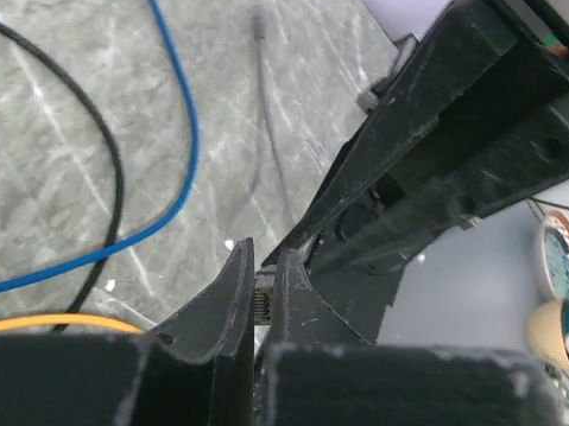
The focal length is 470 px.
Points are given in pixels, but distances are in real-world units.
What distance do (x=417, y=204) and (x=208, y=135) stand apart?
281 mm

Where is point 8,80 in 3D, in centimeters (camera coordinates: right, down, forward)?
(-18.6, -9.0, 31.1)

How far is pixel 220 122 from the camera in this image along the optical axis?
42.3 cm

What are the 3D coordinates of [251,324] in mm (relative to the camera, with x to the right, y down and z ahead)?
(-6, 20, 86)

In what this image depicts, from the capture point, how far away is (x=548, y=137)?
0.433 ft

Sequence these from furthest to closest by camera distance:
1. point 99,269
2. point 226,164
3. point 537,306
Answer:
point 537,306 > point 226,164 > point 99,269

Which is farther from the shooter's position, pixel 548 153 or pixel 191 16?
pixel 191 16

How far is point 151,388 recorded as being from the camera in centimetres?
3.6

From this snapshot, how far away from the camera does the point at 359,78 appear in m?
0.584

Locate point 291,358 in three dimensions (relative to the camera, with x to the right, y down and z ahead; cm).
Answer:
(0.1, 1.0, 3.4)

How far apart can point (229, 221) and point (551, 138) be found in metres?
0.303

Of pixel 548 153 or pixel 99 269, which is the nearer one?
pixel 548 153

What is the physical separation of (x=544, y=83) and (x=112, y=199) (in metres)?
0.291

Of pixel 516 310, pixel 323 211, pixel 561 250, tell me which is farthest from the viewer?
pixel 561 250

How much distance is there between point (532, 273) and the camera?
0.790 m

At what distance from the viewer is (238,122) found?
43.7 cm

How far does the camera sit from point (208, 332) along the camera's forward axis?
8.1 centimetres

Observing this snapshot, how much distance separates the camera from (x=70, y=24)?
1.145 ft

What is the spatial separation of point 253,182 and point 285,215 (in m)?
0.046

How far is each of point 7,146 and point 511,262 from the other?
28.22 inches

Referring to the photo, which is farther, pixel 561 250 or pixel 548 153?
pixel 561 250

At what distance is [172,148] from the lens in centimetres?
38.4

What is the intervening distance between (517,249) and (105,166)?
0.683 meters
